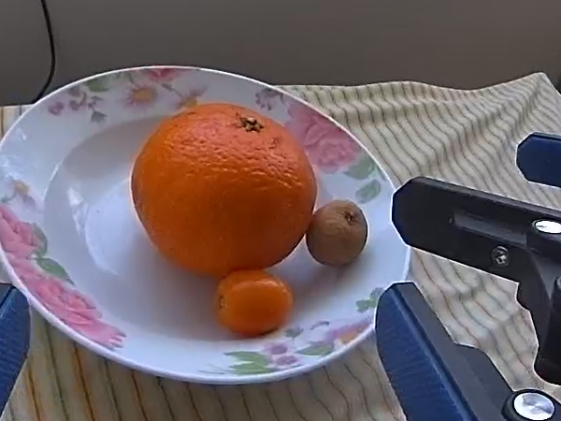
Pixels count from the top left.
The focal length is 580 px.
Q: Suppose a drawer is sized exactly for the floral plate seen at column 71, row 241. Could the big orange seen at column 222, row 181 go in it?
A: yes
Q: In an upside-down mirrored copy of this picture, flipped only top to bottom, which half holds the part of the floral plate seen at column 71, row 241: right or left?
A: left
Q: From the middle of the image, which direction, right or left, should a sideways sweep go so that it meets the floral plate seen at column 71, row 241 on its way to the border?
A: left
